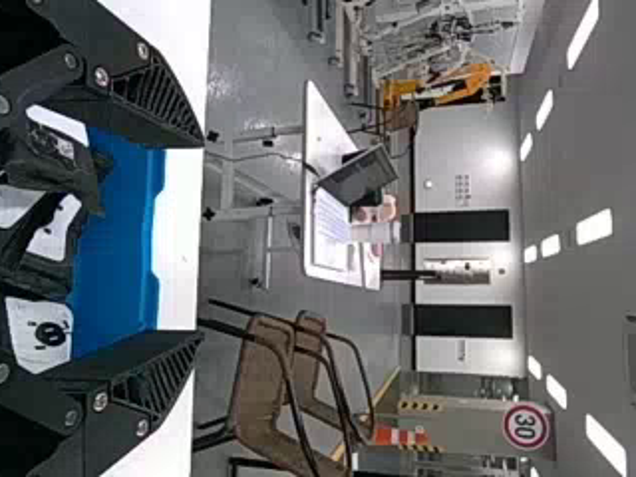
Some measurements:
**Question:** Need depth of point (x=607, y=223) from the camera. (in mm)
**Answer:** 4442

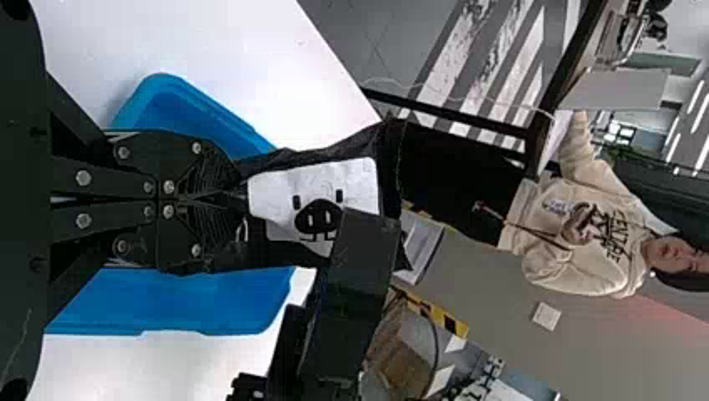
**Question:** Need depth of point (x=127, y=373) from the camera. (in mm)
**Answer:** 420

